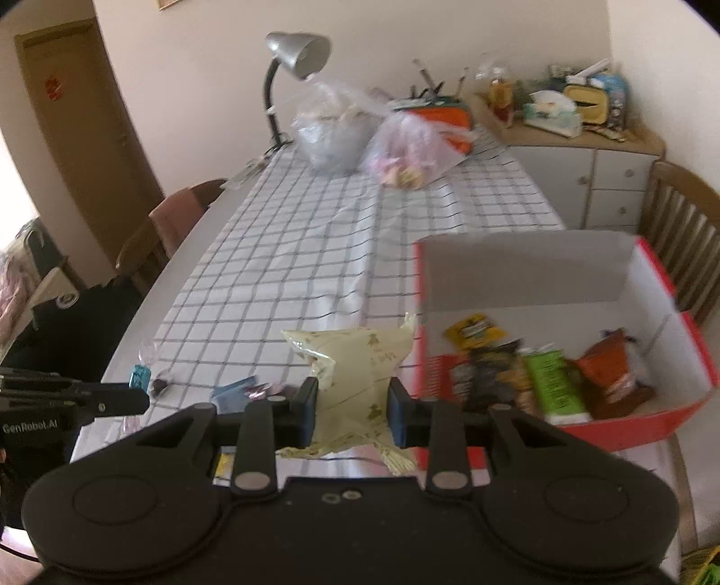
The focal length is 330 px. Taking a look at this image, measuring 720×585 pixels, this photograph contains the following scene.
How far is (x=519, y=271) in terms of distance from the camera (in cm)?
35.1

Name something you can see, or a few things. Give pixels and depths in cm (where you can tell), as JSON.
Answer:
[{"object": "long table", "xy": [188, 252], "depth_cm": 66.8}, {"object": "white cabinet", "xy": [599, 184], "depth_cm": 75.0}, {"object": "grey desk lamp", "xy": [296, 52], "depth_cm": 62.8}, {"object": "brown door", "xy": [76, 135]}]

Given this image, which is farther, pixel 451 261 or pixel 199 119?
pixel 199 119

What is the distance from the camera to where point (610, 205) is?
786 millimetres

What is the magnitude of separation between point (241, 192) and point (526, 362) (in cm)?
80.3

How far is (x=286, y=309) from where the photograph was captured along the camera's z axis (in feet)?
1.538

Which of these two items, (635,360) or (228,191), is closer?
(635,360)

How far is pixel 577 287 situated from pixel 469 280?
0.145 metres

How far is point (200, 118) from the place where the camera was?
1004 millimetres

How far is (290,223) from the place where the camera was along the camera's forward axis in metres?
0.647

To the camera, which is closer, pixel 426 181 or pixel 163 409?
pixel 163 409

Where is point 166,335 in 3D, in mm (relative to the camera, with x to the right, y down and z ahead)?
(-306, 47, 485)

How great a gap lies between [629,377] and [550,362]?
9.0 centimetres

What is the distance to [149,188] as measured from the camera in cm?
227.9

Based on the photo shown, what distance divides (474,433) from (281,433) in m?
0.056

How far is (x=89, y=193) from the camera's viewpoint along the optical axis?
166.7 cm

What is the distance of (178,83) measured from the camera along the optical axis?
2.932 ft

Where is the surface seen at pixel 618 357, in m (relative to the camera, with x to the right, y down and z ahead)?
(0.252, 0.049, 0.245)
